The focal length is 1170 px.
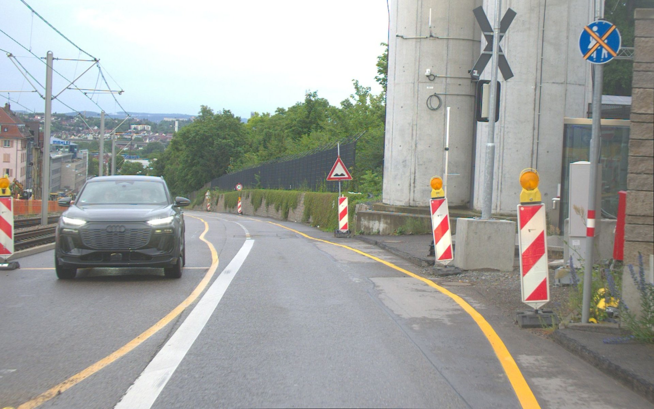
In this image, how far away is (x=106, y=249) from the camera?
17.9 meters

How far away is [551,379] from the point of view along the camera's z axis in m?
9.16

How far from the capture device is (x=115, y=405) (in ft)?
26.3

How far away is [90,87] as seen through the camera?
50.3 meters

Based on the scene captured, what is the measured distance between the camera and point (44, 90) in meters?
50.2

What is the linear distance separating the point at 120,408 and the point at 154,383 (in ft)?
3.17

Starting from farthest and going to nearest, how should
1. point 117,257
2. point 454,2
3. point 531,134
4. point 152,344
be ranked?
point 454,2
point 531,134
point 117,257
point 152,344

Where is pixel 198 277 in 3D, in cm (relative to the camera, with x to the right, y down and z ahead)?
(-203, 122, 1868)

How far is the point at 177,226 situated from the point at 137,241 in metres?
0.67

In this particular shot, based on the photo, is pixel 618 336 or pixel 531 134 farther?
pixel 531 134

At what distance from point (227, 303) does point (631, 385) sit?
672 centimetres

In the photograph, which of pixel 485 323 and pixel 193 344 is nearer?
pixel 193 344

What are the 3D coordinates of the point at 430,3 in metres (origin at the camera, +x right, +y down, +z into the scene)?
(3.21, -5.94, 35.41)

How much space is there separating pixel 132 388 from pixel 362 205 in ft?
106

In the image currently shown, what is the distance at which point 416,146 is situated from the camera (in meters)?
35.8

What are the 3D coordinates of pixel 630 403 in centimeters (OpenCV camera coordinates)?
(217, 143, 828)

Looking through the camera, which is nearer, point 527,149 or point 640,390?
point 640,390

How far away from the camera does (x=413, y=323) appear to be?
41.6 ft

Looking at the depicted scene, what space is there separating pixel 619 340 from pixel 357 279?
25.8 ft

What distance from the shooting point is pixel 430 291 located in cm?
1654

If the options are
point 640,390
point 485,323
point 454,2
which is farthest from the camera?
point 454,2

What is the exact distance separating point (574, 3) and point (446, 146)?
229 inches

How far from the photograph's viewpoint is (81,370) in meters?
9.53
